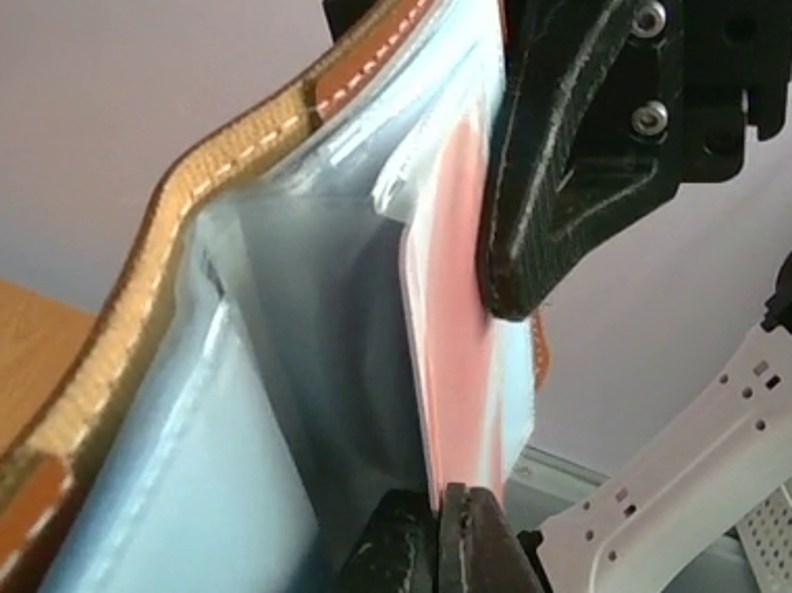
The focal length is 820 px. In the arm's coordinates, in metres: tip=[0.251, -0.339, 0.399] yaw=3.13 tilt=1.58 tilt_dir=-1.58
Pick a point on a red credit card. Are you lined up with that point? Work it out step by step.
Red credit card: at (464, 344)
Going straight down, the gripper lands at: (435, 532)
Gap right in the picture ≈ -0.002 m
Gap up in the picture ≈ 0.020 m
Picture right, in the arm's axes = (cos(yaw), sin(yaw)) = (cos(3.13), sin(3.13)) = (-1.000, 0.012)
Picture up, in the arm's axes = (-sin(yaw), cos(yaw)) = (-0.012, -1.000)
Move = gap right · picture right + gap up · picture up = -0.002 · (-1.000, 0.012) + 0.020 · (-0.012, -1.000) = (0.002, -0.020) m
New position = tip + move = (0.251, -0.339) + (0.002, -0.020) = (0.253, -0.359) m
Distance to move = √(0.002² + (-0.020)²) = 0.02010 m
Lined up (within 0.02 m)? 0.02010 ≥ 0.02, so no
